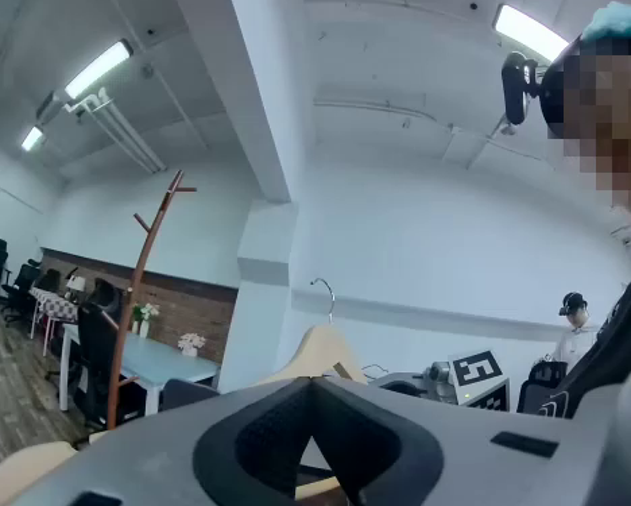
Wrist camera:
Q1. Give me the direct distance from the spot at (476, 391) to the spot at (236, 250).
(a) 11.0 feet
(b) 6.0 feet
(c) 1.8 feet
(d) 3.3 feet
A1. b

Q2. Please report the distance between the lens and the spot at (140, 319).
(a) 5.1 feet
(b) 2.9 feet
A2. a

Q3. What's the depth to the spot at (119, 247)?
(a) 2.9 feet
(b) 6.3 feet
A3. b

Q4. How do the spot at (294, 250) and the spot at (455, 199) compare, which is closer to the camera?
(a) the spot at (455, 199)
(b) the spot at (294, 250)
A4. b

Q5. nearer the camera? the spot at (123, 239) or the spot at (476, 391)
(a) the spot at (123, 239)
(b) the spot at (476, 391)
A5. b

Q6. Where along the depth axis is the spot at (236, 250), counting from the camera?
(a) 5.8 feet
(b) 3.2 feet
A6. a

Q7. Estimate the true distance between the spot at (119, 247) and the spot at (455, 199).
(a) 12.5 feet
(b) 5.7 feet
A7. a

